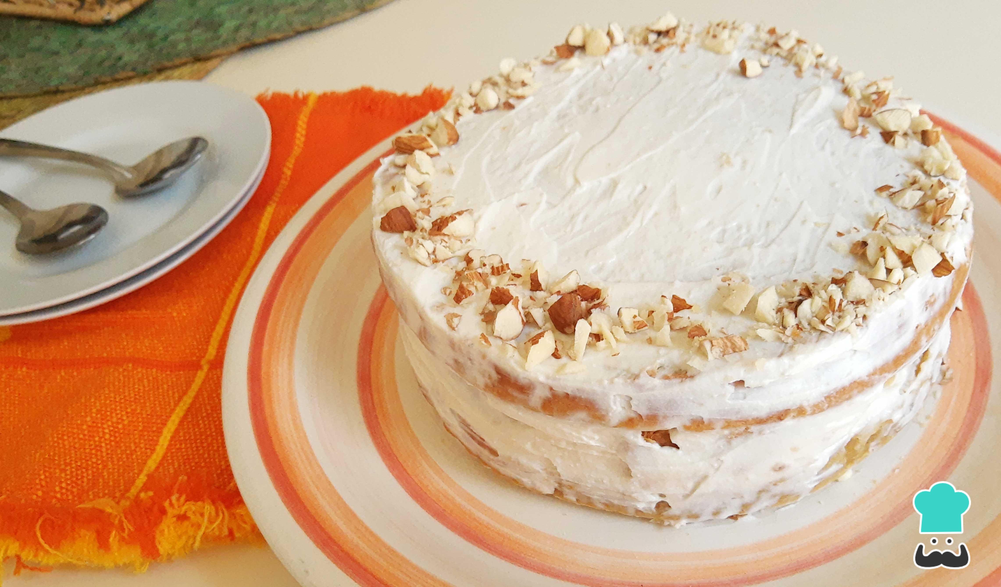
Can you tell how far the layered cake is from the camera (cm)? 27.4cm.
For the spoon bowl near x=59, y=228 and the spot at pixel x=897, y=502, whose distance to the camera is larger? The spoon bowl near x=59, y=228.
What depth would a depth sensor at the camera report for the spot at pixel x=125, y=105 (cm)? 48.6cm.
How far back from the spot at pixel x=566, y=403 is the spot at pixel x=682, y=59 along the optical axis (cm)? 9.7cm.
How far does the spoon bowl near x=59, y=228 sit from the layered cake near x=673, y=264 (cm)? 26.8cm.
